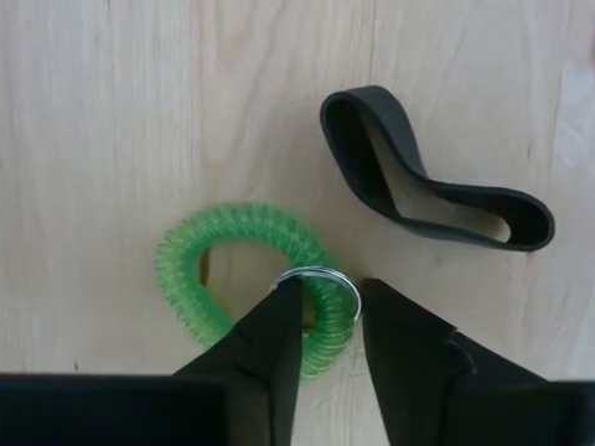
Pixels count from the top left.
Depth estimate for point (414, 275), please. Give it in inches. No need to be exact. ~4 inches
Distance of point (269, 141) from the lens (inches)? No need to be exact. ~4 inches
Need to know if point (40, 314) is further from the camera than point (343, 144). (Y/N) Y
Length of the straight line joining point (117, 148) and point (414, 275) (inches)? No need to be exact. ~3 inches
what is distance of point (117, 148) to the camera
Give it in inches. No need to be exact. ~4 inches
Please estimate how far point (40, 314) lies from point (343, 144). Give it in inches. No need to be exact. ~3 inches
